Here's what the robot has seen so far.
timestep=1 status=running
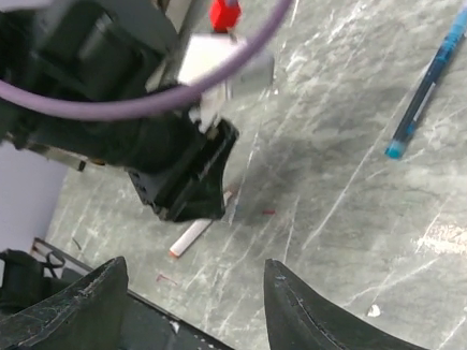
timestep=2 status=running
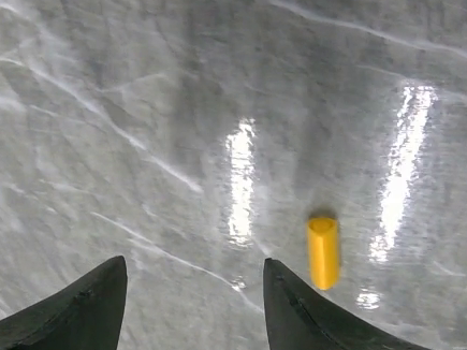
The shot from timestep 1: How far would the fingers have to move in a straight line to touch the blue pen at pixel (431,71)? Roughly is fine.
0.26 m

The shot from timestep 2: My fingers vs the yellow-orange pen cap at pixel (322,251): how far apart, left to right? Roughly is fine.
0.05 m to the right

